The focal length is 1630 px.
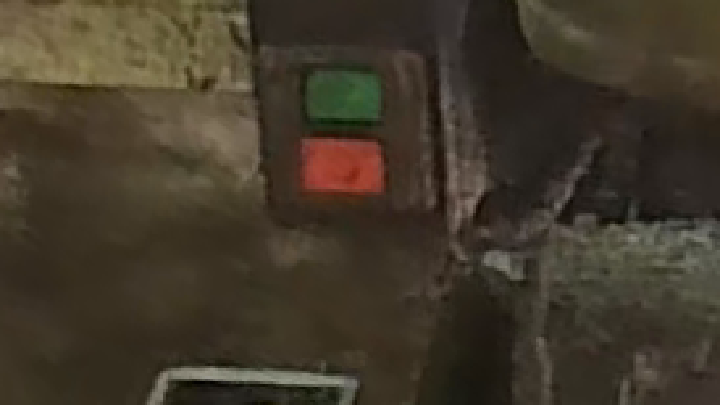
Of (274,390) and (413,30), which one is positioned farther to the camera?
(274,390)

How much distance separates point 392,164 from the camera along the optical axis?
45.9 centimetres

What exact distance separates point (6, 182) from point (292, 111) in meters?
1.087

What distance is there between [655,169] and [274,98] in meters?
0.236

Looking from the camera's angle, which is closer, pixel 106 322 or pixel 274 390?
pixel 274 390

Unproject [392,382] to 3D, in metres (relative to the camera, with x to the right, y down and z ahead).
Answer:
(0.031, 0.170, 1.551)

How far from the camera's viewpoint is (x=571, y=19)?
35.0cm

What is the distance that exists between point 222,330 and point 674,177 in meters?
1.005

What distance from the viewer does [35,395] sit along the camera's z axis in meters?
1.650

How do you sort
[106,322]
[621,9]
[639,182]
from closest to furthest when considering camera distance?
[621,9] → [639,182] → [106,322]

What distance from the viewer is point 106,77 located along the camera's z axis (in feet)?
4.706

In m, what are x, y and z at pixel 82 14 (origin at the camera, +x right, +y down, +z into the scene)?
(-0.233, -0.159, 1.399)

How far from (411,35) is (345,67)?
21 millimetres

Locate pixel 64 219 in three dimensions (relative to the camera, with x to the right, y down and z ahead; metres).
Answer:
(-0.273, 0.016, 1.543)

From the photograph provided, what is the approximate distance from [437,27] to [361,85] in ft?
0.088

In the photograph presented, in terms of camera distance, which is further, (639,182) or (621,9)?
(639,182)

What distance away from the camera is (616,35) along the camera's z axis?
342 mm

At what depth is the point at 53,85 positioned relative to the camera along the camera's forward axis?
1.443 m

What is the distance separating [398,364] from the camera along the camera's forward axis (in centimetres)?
154.8

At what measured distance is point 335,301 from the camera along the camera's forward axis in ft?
5.081

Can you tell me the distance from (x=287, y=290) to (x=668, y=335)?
3.081 feet

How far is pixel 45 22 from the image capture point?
140.0 cm

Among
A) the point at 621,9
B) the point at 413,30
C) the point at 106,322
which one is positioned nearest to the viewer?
the point at 621,9
